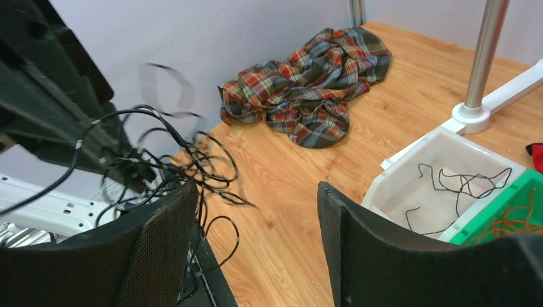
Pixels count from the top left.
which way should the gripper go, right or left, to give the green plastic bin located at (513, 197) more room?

left

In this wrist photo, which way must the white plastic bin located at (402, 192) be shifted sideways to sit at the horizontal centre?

left

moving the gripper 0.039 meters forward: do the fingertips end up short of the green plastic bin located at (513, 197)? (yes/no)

yes

